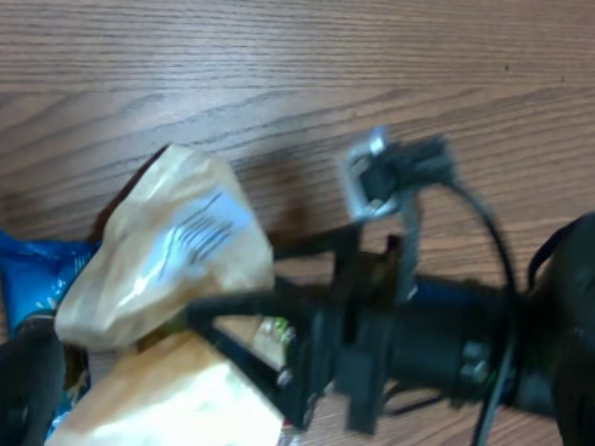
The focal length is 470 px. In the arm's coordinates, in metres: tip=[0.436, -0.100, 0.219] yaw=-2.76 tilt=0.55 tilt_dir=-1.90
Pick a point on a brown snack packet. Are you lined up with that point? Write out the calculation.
Brown snack packet: at (186, 246)
Spot straight below the gripper: (182, 236)
Error right in the image: about 0.002 m
Error up in the image: about -0.005 m
Image right, in the arm's axes = (cos(yaw), sin(yaw)) = (cos(-2.76), sin(-2.76)) = (-0.928, -0.372)
Image up, in the arm's axes = (-sin(yaw), cos(yaw)) = (0.372, -0.928)
Move = error right * image right + error up * image up = 0.002 * (-0.928, -0.372) + (-0.005) * (0.372, -0.928) = (-0.004, 0.004) m
Target = tip + move = (0.436, -0.100) + (-0.004, 0.004) = (0.432, -0.096) m
Length of the move = sqrt((-0.004)^2 + 0.004^2) = 0.006 m
Lined up (within 0.02 m)? 0.006 < 0.02, so yes
